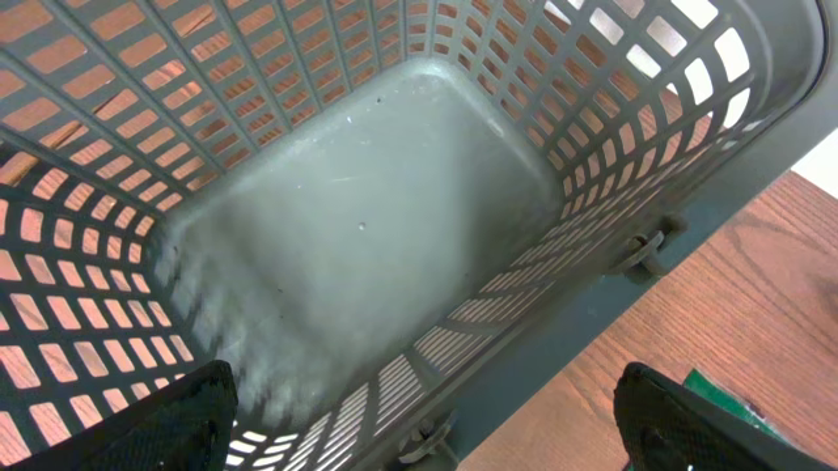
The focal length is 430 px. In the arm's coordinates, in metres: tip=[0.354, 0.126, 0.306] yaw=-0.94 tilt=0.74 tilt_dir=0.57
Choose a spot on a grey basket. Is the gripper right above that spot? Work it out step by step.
Grey basket: pixel (354, 224)
Spot straight below the gripper: (400, 367)
Error right in the image ≈ -0.047 m
Error up in the image ≈ 0.129 m
Image right, in the arm's axes = (cos(yaw), sin(yaw)) = (cos(-0.94), sin(-0.94)) = (0.590, -0.808)
Image up, in the arm's axes = (-sin(yaw), cos(yaw)) = (0.808, 0.590)
Move = error right × image right + error up × image up = -0.047 × (0.590, -0.808) + 0.129 × (0.808, 0.590) = (0.077, 0.114) m
New position = tip + move = (0.354, 0.126) + (0.077, 0.114) = (0.431, 0.240) m
Distance to move = √(0.077² + 0.114²) = 0.138 m
Lined up (within 0.02 m)? 0.138 ≥ 0.02, so no
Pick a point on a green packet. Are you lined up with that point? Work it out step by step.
Green packet: pixel (718, 391)
Spot straight below the gripper: (400, 367)
Error right in the image ≈ 0.304 m
Error up in the image ≈ -0.021 m
Image right, in the arm's axes = (cos(yaw), sin(yaw)) = (cos(-0.94), sin(-0.94)) = (0.590, -0.808)
Image up, in the arm's axes = (-sin(yaw), cos(yaw)) = (0.808, 0.590)
Move = error right × image right + error up × image up = 0.304 × (0.590, -0.808) + (-0.021) × (0.808, 0.590) = (0.162, -0.258) m
New position = tip + move = (0.354, 0.126) + (0.162, -0.258) = (0.516, -0.132) m
Distance to move = √(0.162² + (-0.258)²) = 0.305 m
Lined up (within 0.02 m)? 0.305 ≥ 0.02, so no
